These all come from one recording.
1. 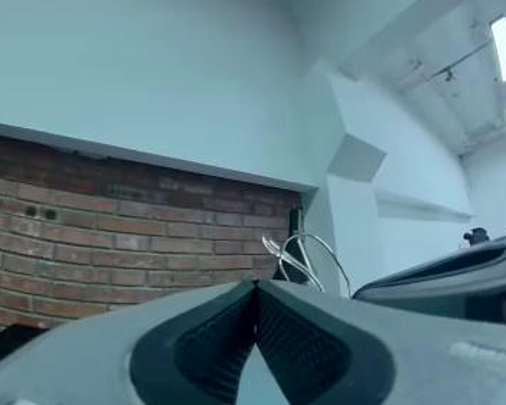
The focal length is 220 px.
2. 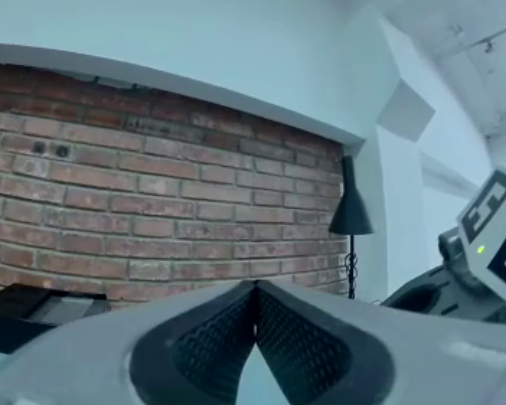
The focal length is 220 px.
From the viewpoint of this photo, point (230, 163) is 0.70 m away.
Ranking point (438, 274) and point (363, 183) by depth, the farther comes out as point (363, 183).
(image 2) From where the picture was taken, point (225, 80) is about 0.57 m away.
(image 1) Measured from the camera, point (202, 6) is 0.97 m away.
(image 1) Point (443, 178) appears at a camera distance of 2.59 m.
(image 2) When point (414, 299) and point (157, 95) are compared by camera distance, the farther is point (157, 95).
